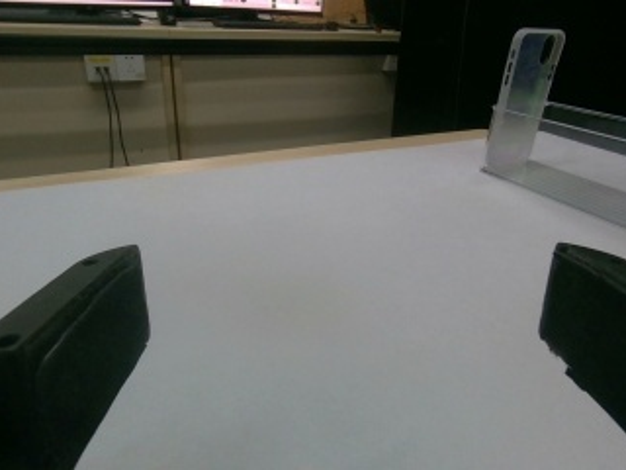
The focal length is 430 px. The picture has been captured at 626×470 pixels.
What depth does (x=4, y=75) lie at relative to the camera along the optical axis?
3.750 feet

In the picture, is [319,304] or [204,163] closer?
[319,304]

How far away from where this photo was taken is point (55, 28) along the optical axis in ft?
3.746

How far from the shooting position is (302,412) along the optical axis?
7.54 inches

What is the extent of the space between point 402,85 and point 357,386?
1.384 meters

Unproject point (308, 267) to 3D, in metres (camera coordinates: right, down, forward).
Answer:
(-0.004, 0.022, 0.295)

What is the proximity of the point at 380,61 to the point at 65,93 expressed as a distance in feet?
3.970

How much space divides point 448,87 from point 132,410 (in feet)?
4.967

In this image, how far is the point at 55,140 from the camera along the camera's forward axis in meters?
1.278

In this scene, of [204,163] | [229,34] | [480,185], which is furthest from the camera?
[229,34]

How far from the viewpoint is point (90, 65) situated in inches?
48.58

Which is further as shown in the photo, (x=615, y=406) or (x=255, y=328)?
(x=255, y=328)

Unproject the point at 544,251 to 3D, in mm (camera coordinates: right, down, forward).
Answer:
(182, 13, 337)

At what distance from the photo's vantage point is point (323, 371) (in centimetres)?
21.3

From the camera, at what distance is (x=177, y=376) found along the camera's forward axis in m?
0.203

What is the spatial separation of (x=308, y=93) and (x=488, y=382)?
1622 mm

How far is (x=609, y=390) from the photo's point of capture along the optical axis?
8.3cm

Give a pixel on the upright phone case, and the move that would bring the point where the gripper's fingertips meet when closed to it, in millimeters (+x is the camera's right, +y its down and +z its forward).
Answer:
[529,83], offset (219, -166, 334)
